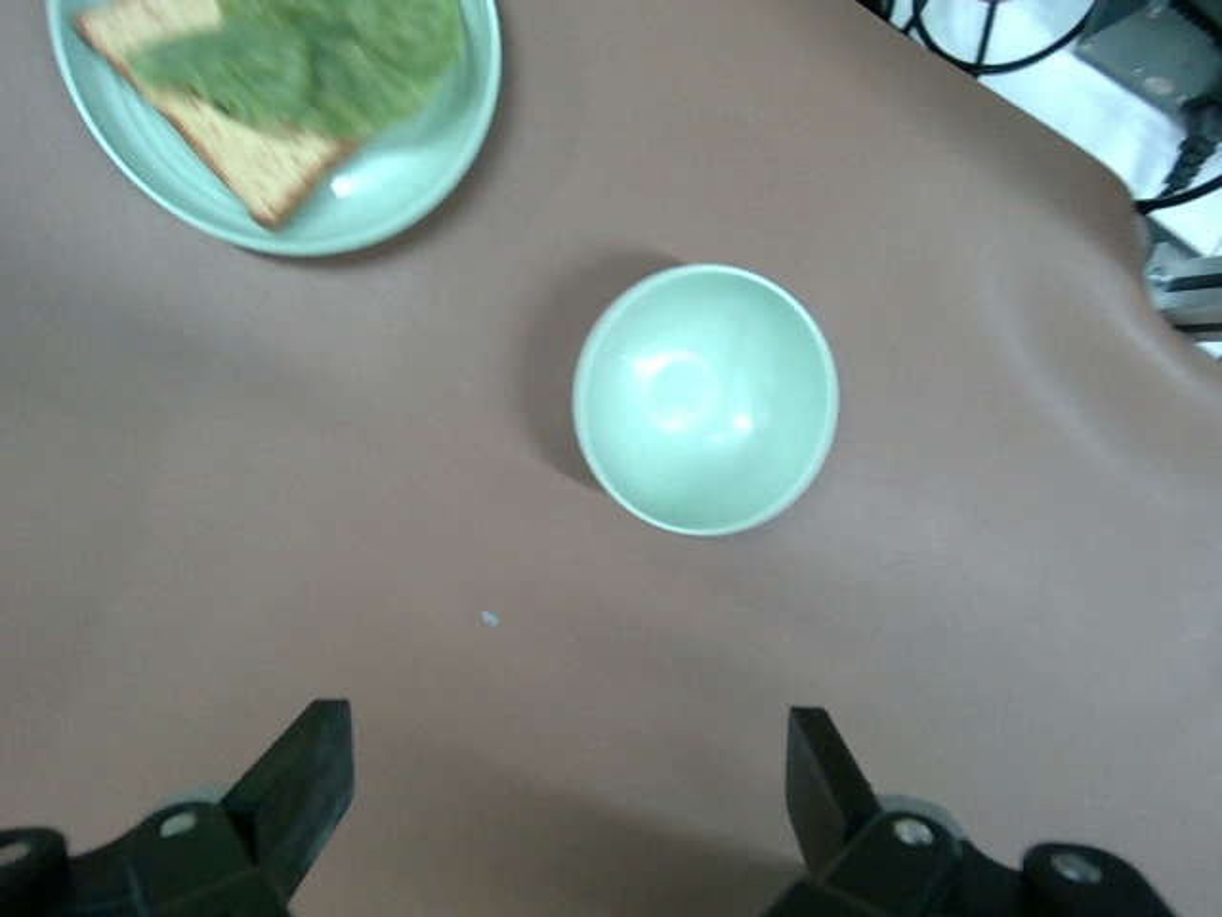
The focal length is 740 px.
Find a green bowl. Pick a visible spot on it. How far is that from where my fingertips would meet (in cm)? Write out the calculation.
Where the fingertips would meet: pixel (570, 746), depth: about 16.4 cm
Green bowl: pixel (707, 390), depth: about 41.3 cm
Forward = object depth - fingertip depth = 41.3 - 16.4 = 24.9 cm
Right of the fingertips: about 6.1 cm
Down from the fingertips: about -10.4 cm
Total distance = sqrt(forward^2 + right^2 + down^2) = sqrt(24.9^2 + 6.1^2 + (-10.4)^2) = 27.7 cm
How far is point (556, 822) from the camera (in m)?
0.446
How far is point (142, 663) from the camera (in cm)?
39.6
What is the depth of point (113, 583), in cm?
38.9
